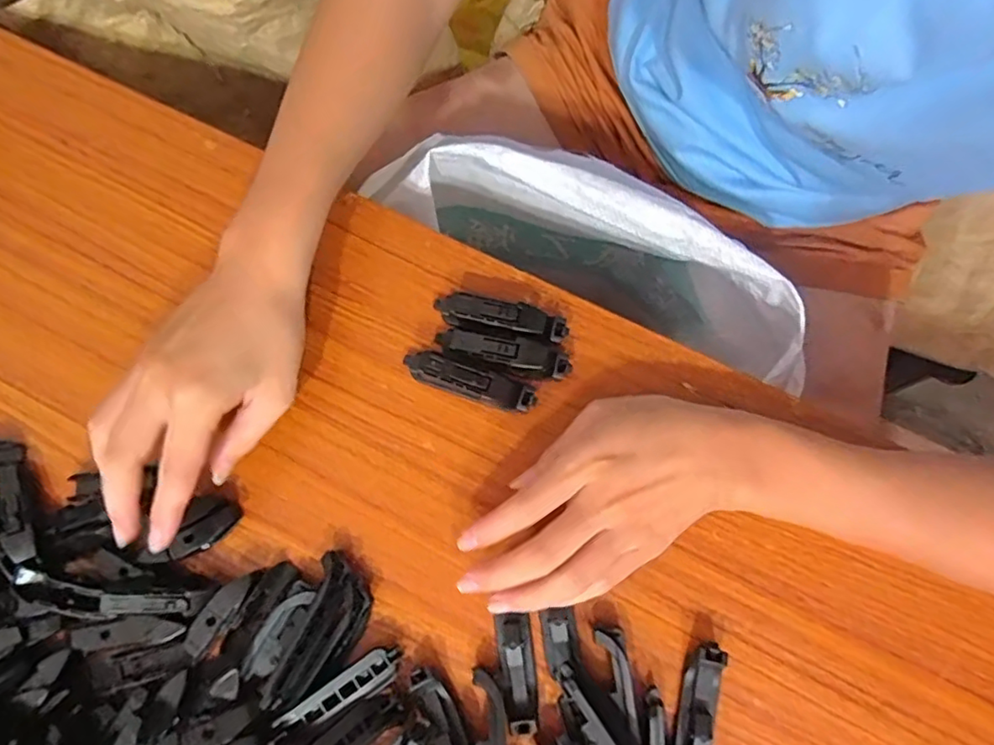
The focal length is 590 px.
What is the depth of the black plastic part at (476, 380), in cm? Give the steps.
Edges: (404, 358), (536, 403)
Physical size ≈ 7.7 cm
Apparent size = √((536 − 404)² + (403 − 358)²) = 139 px
Distance from the camera = focal length × physical size ÷ apparent size = 590 × 7.7 ÷ 139 = 32.7 cm
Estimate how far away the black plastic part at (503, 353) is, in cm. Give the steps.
Edges: (436, 334), (571, 369)
Physical size ≈ 7.6 cm
Apparent size = √((571 − 436)² + (369 − 334)²) = 139 px
Distance from the camera = focal length × physical size ÷ apparent size = 590 × 7.6 ÷ 139 = 32.3 cm
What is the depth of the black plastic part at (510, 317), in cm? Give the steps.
Edges: (434, 305), (568, 329)
Physical size ≈ 7.6 cm
Apparent size = √((568 − 434)² + (329 − 305)²) = 136 px
Distance from the camera = focal length × physical size ÷ apparent size = 590 × 7.6 ÷ 136 = 33.0 cm
